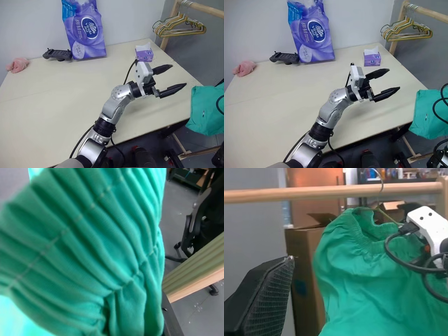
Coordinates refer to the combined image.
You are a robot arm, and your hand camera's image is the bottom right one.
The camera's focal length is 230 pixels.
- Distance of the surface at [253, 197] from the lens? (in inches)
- Approximately 18.8 in
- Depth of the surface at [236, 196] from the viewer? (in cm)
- Approximately 48.8 cm
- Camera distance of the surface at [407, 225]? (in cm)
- Approximately 32.9 cm
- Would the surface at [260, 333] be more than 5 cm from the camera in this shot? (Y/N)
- Y
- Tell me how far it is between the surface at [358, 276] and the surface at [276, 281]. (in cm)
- Approximately 29.5 cm
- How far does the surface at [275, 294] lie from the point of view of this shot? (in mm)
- Approximately 82 mm
